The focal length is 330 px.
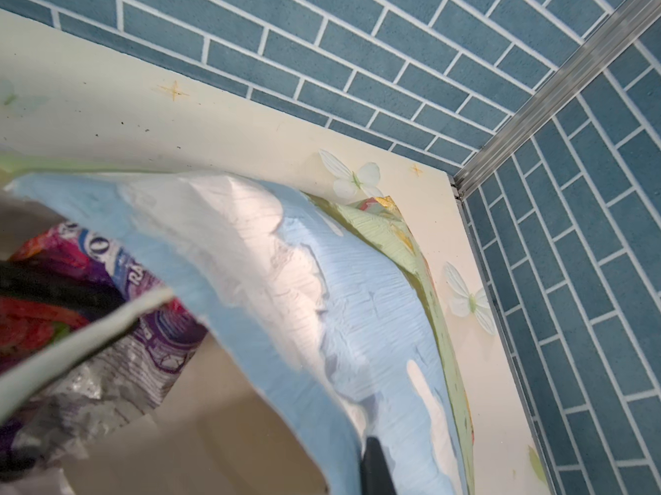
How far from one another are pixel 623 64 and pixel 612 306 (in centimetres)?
31.3

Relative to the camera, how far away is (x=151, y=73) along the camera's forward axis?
1.385 ft

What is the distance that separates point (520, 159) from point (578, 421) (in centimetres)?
39.4

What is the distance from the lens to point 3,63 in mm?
350

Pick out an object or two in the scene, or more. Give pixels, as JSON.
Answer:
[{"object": "purple packet", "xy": [167, 335]}, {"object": "paper bag", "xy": [336, 313]}, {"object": "white cord handle", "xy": [26, 385]}]

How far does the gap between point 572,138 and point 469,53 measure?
20.2 centimetres

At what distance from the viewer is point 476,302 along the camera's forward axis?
48.0 centimetres

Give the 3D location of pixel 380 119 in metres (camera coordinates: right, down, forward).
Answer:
(0.082, -0.189, 0.542)

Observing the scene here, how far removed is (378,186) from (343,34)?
0.618 feet

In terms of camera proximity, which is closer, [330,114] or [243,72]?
[243,72]

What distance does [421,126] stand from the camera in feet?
1.84

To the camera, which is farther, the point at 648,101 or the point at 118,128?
the point at 648,101

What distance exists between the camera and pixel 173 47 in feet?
1.43

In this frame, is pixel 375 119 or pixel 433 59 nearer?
pixel 433 59

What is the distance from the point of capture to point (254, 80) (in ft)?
1.55

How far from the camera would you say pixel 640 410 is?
0.36 m

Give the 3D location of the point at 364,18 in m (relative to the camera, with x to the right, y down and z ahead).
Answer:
(0.044, -0.261, 0.420)

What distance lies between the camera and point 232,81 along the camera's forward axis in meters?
0.47
